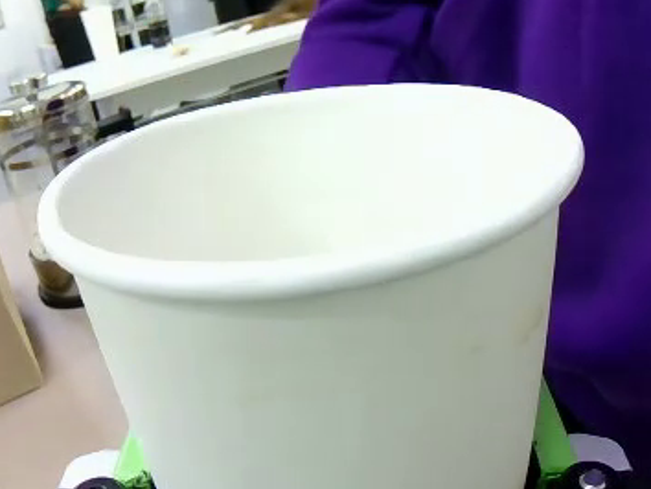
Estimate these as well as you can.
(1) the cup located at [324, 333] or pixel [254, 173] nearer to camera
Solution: The cup located at [324, 333]
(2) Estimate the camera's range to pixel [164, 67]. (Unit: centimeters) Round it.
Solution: 155cm
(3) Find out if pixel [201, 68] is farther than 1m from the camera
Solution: Yes
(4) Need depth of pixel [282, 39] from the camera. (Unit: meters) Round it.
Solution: 1.70m
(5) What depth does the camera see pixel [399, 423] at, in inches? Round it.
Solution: 3in
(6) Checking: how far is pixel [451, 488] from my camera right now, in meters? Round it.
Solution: 0.09m
